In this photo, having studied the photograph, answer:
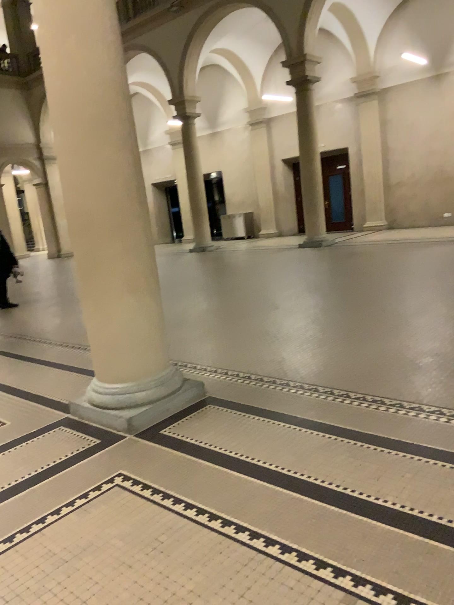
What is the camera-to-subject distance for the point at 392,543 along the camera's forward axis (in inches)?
77.5

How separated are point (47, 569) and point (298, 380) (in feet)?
7.40

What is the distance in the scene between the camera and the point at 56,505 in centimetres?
251

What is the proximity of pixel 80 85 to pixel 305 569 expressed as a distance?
2.88 m

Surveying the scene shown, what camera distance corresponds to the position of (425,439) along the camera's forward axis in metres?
2.74

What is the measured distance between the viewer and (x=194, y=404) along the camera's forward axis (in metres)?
3.64

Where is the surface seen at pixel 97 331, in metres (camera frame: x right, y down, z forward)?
(-0.87, 0.24, 3.41)

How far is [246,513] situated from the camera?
7.50ft

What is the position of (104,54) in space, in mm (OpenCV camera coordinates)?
(-751, -1489, 3102)

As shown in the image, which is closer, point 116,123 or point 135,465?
point 135,465

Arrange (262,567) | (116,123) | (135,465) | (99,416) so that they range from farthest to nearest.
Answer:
(99,416) > (116,123) > (135,465) > (262,567)

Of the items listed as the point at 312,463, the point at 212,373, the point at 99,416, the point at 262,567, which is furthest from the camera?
the point at 212,373

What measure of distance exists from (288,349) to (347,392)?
1127 millimetres

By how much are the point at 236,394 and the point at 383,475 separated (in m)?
1.47

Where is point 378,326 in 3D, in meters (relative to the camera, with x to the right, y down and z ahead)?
(1.50, 0.30, 4.95)

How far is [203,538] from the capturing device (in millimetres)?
2137

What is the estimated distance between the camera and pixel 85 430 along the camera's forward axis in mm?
3363

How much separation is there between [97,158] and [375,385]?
2451 millimetres

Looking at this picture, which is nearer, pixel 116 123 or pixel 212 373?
pixel 116 123

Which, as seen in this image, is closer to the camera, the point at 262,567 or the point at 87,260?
the point at 262,567

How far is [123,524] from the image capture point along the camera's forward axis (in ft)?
7.55

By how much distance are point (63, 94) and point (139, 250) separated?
1.06m

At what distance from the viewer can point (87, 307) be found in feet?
11.1
